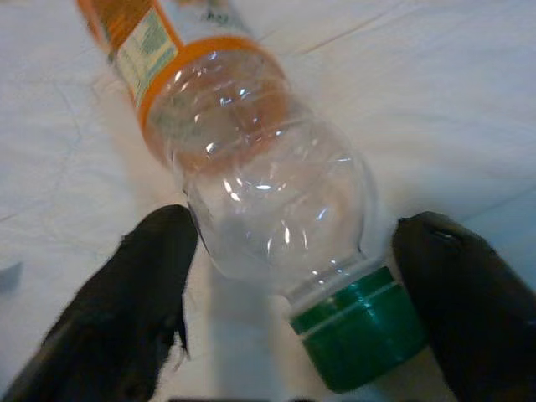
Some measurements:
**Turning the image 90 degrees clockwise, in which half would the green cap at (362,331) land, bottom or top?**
bottom

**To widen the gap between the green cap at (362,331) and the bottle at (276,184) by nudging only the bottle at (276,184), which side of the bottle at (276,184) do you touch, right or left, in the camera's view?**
right

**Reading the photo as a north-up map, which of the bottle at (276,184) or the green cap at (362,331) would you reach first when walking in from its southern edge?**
the green cap

